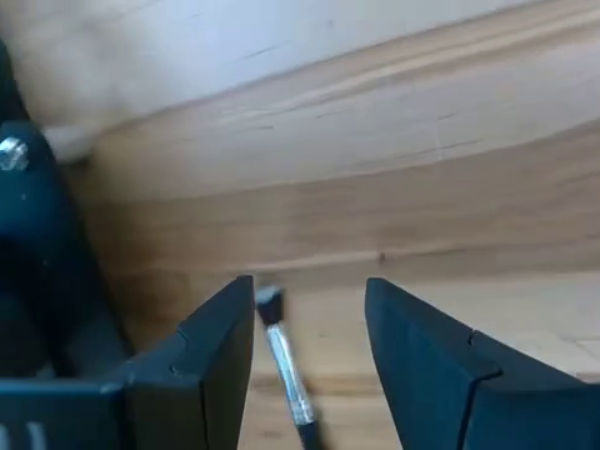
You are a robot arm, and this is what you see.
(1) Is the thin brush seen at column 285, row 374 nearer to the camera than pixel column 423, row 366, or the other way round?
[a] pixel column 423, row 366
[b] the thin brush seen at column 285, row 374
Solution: [a] pixel column 423, row 366
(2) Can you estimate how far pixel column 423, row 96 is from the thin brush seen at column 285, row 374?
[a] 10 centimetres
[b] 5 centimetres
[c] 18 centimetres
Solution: [a] 10 centimetres
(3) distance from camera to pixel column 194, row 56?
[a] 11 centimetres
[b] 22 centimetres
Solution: [a] 11 centimetres
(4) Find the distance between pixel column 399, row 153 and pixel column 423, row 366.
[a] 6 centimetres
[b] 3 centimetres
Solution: [a] 6 centimetres
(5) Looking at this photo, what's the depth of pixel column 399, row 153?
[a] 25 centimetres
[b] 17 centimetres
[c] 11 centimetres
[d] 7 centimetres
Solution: [c] 11 centimetres
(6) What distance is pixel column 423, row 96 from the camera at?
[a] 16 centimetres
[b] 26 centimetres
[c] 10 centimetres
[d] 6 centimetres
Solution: [c] 10 centimetres
